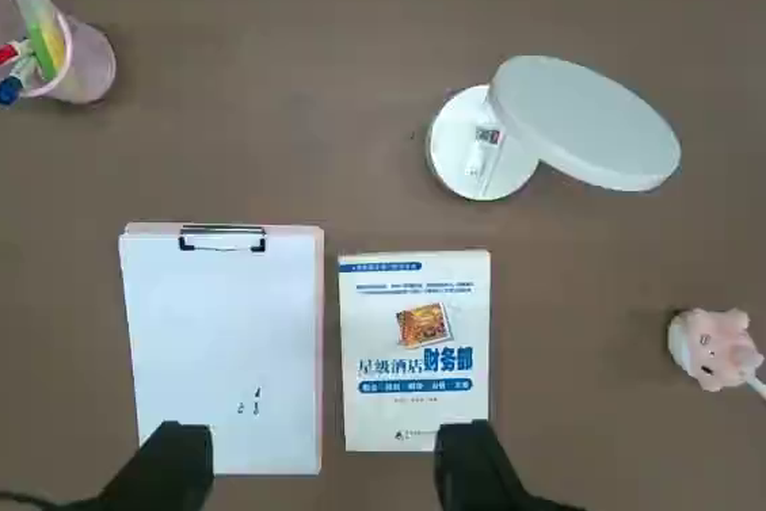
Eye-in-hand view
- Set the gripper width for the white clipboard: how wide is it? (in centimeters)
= 22.2
